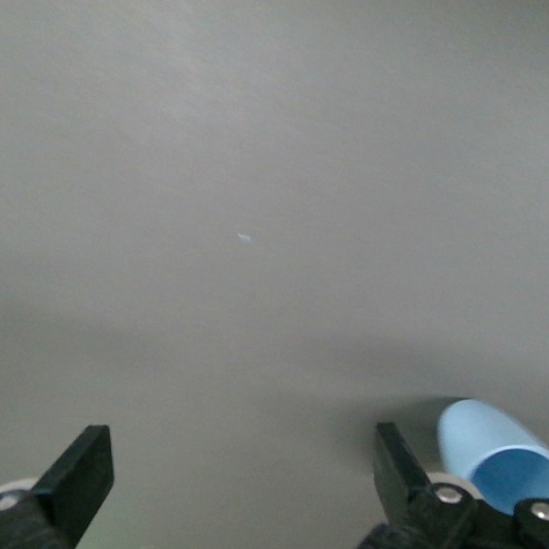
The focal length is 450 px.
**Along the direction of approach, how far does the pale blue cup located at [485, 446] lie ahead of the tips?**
Approx. 16.7 cm

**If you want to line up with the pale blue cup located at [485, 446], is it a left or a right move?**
Right

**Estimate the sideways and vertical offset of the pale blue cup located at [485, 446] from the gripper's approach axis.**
17.2 cm to the right, 7.6 cm down

